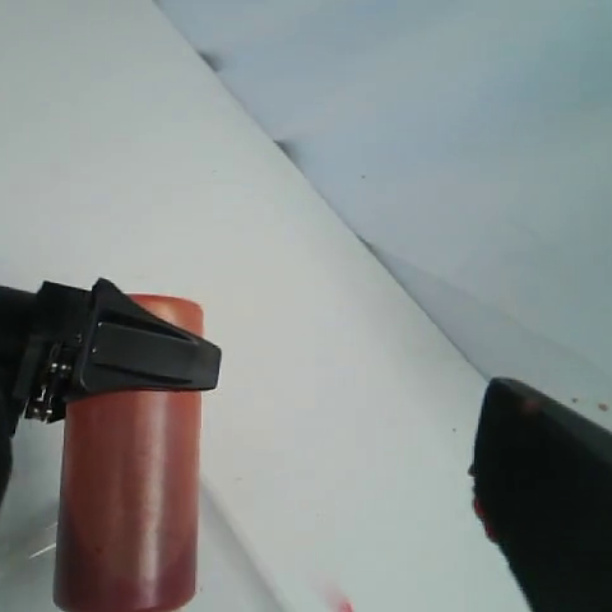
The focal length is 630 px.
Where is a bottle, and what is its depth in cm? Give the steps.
Location: (129, 485)
Endpoints: (60, 499), (196, 503)
Apparent size = √((196 − 60)² + (503 − 499)²) = 136 px
Physical size ≈ 6.6 cm
Distance from the camera = focal length × physical size / apparent size = 630 × 6.6 / 136 = 30.6 cm
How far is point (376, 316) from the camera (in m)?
0.673
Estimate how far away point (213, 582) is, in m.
0.432
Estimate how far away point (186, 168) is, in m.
0.738
